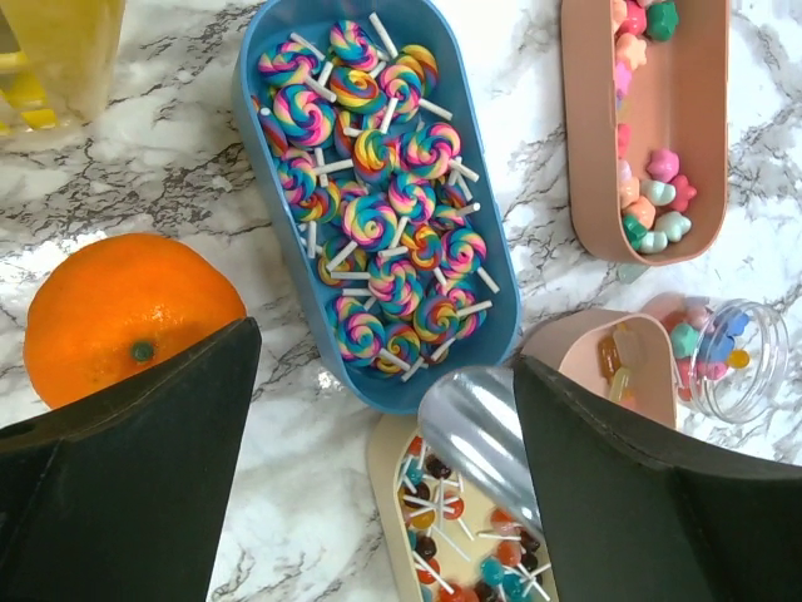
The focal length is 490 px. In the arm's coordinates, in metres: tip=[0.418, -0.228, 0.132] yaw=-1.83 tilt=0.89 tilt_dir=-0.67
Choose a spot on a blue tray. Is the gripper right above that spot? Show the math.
Blue tray: pixel (414, 21)
Where the gripper would land: (294, 328)
Gap right in the image ≈ 0.049 m
Gap up in the image ≈ 0.144 m
Image right, in the arm's axes = (cos(yaw), sin(yaw)) = (cos(-1.83), sin(-1.83)) = (-0.256, -0.967)
Image up, in the arm's axes = (-sin(yaw), cos(yaw)) = (0.967, -0.256)
Move = gap right · image right + gap up · image up = 0.049 · (-0.256, -0.967) + 0.144 · (0.967, -0.256) = (0.127, -0.084) m
New position = tip + move = (0.418, -0.228) + (0.127, -0.084) = (0.545, -0.312) m
Length of the move = √(0.127² + (-0.084)²) = 0.152 m
Lined up (within 0.02 m)? 0.152 ≥ 0.02, so no
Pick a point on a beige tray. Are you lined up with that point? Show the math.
Beige tray: pixel (394, 433)
Where the gripper would land: (294, 328)
Gap right in the image ≈ 0.043 m
Gap up in the image ≈ -0.053 m
Image right, in the arm's axes = (cos(yaw), sin(yaw)) = (cos(-1.83), sin(-1.83)) = (-0.256, -0.967)
Image up, in the arm's axes = (-sin(yaw), cos(yaw)) = (0.967, -0.256)
Move = gap right · image right + gap up · image up = 0.043 · (-0.256, -0.967) + (-0.053) · (0.967, -0.256) = (-0.062, -0.028) m
New position = tip + move = (0.418, -0.228) + (-0.062, -0.028) = (0.356, -0.256) m
Length of the move = √((-0.062)² + (-0.028)²) = 0.068 m
Lined up (within 0.02 m)? 0.068 ≥ 0.02, so no
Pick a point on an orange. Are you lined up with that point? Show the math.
Orange: pixel (132, 300)
Where the gripper would land: (294, 328)
Gap right in the image ≈ -0.068 m
Gap up in the image ≈ 0.020 m
Image right, in the arm's axes = (cos(yaw), sin(yaw)) = (cos(-1.83), sin(-1.83)) = (-0.256, -0.967)
Image up, in the arm's axes = (-sin(yaw), cos(yaw)) = (0.967, -0.256)
Move = gap right · image right + gap up · image up = -0.068 · (-0.256, -0.967) + 0.020 · (0.967, -0.256) = (0.037, 0.061) m
New position = tip + move = (0.418, -0.228) + (0.037, 0.061) = (0.455, -0.167) m
Length of the move = √(0.037² + 0.061²) = 0.071 m
Lined up (within 0.02 m)? 0.071 ≥ 0.02, so no
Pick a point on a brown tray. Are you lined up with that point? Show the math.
Brown tray: pixel (678, 93)
Where the gripper would land: (294, 328)
Gap right in the image ≈ 0.258 m
Gap up in the image ≈ 0.148 m
Image right, in the arm's axes = (cos(yaw), sin(yaw)) = (cos(-1.83), sin(-1.83)) = (-0.256, -0.967)
Image up, in the arm's axes = (-sin(yaw), cos(yaw)) = (0.967, -0.256)
Move = gap right · image right + gap up · image up = 0.258 · (-0.256, -0.967) + 0.148 · (0.967, -0.256) = (0.077, -0.287) m
New position = tip + move = (0.418, -0.228) + (0.077, -0.287) = (0.495, -0.515) m
Length of the move = √(0.077² + (-0.287)²) = 0.297 m
Lined up (within 0.02 m)? 0.297 ≥ 0.02, so no
